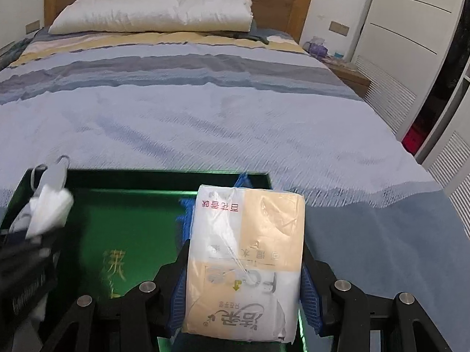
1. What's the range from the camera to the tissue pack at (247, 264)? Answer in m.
Maybe 0.094 m.
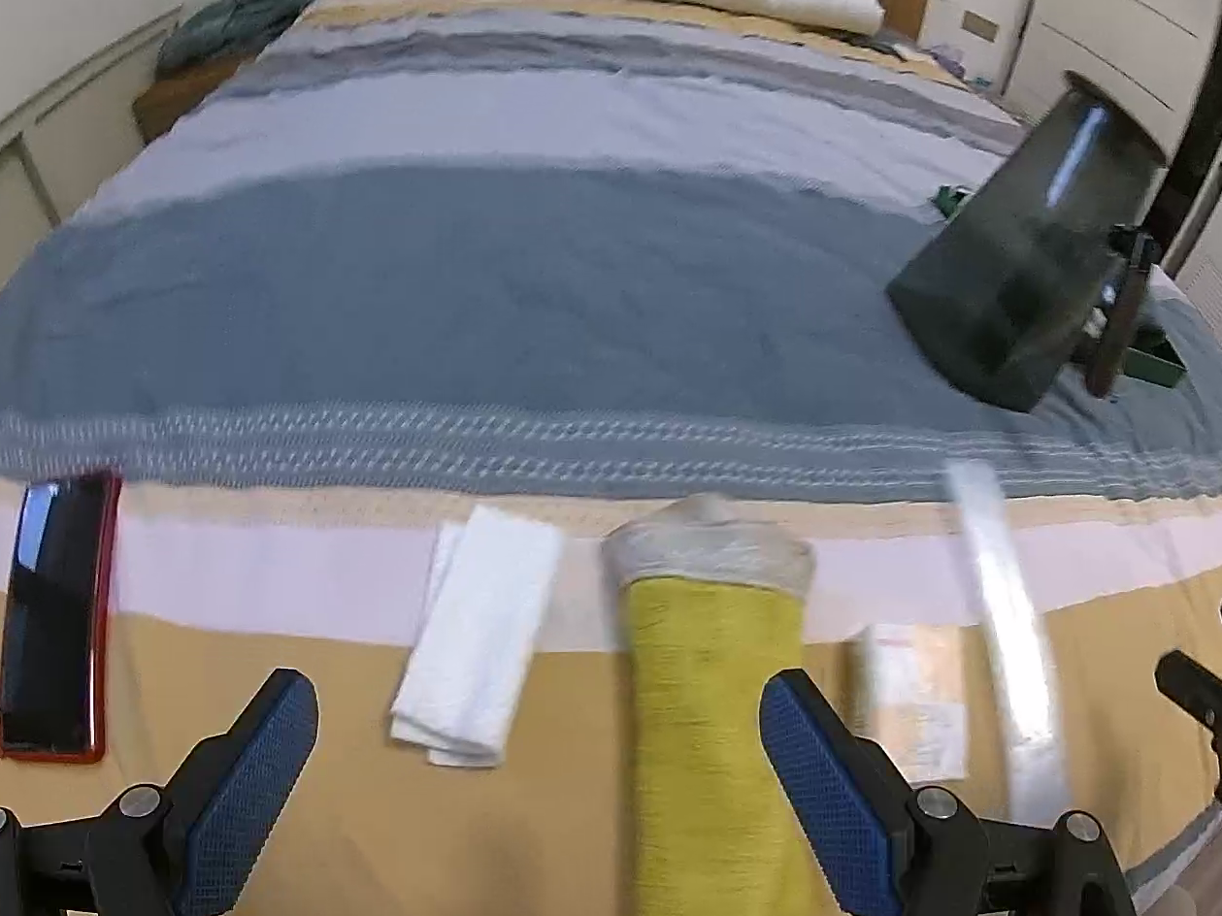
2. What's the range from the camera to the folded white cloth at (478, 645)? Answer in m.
Maybe 0.229 m.
